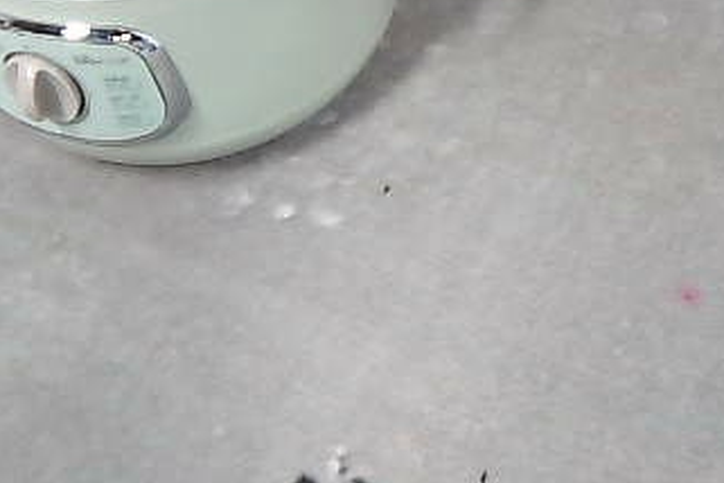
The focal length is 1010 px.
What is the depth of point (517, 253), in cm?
49.7
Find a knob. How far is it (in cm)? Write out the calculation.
Position in the image: (46, 91)
Edges: (10, 57), (73, 121)
Span in the image = sqrt((73 - 10)**2 + (121 - 57)**2) = 90 px
True span ~ 4.0 cm
Depth = focal length * true span / span in the image = 1010 * 4.0 / 90 = 44.9 cm
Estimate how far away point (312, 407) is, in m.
0.470
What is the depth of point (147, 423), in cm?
47.6
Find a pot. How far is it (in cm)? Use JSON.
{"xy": [177, 62], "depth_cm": 46.1}
